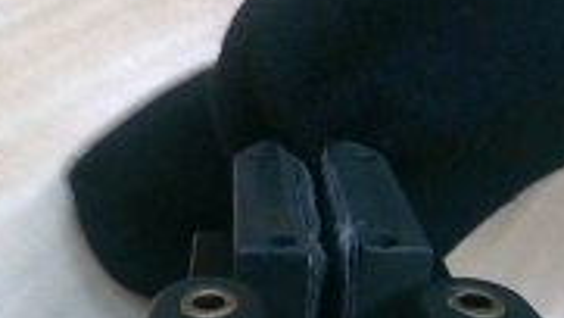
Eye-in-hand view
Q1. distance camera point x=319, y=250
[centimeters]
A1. 8.8 centimeters

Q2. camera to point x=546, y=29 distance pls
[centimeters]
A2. 15.8 centimeters

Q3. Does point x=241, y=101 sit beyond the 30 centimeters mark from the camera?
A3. no

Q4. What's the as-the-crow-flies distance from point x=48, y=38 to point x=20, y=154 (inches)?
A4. 1.9 inches

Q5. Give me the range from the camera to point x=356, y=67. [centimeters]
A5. 13.2 centimeters

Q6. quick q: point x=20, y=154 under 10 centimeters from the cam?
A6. no

